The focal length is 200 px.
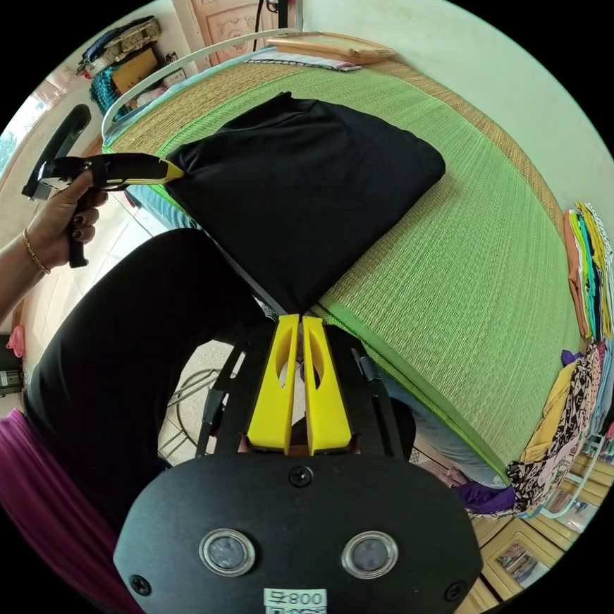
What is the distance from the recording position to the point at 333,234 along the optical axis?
23.5 cm

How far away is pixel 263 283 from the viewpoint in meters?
0.220

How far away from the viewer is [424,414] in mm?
240

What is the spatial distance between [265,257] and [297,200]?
0.091 meters

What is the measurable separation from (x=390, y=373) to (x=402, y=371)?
0.056 feet

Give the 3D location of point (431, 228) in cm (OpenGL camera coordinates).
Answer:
(19.7, 12.7, -26.7)

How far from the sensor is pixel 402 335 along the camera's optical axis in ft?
0.758

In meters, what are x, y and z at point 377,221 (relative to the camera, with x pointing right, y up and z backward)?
(0.095, 0.116, -0.246)

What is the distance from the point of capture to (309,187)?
0.800 feet

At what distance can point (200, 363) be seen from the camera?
806mm

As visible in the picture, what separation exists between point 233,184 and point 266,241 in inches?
4.04

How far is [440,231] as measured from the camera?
10.50 inches

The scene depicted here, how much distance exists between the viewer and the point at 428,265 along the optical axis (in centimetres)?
25.4

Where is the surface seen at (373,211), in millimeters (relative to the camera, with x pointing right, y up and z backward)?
(92, 133, -247)

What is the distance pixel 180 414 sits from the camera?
31.68 inches

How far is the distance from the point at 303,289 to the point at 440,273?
0.208 meters

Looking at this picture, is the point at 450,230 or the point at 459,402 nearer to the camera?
the point at 459,402

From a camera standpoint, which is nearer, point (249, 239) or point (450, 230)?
point (249, 239)

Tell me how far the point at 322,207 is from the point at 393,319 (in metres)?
0.169

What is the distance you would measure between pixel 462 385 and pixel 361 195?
1.025ft
